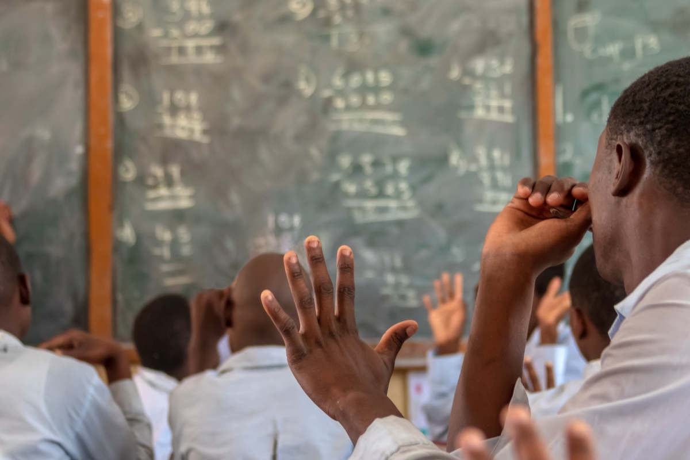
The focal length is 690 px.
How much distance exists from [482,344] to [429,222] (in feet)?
7.84

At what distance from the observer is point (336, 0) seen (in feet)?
11.7

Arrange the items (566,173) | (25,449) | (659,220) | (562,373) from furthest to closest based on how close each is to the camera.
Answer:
(566,173) → (562,373) → (25,449) → (659,220)

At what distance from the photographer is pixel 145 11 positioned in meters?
3.65

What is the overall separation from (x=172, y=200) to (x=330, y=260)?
90cm

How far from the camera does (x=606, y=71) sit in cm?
346

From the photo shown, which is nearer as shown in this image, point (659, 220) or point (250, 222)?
point (659, 220)

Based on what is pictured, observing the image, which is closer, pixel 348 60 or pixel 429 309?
pixel 429 309

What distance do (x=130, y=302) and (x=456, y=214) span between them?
1729 millimetres

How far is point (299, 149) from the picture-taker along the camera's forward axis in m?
3.55

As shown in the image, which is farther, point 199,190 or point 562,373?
point 199,190

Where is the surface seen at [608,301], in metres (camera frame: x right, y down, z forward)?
(0.72, 0.19, 1.88)

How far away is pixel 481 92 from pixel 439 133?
0.98 ft

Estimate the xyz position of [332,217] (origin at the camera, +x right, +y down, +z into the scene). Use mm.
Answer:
(-66, -63, 3521)

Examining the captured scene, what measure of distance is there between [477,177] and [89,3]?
2.23 metres

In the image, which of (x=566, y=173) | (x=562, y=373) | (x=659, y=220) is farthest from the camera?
(x=566, y=173)

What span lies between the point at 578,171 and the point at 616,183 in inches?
103

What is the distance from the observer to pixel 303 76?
141 inches

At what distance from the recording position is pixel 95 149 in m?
3.59

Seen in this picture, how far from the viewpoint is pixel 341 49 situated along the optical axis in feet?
11.7

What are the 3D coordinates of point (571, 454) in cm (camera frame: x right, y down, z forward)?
(13, 13, 40)

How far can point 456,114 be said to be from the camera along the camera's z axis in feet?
11.5

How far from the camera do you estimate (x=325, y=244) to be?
348 cm
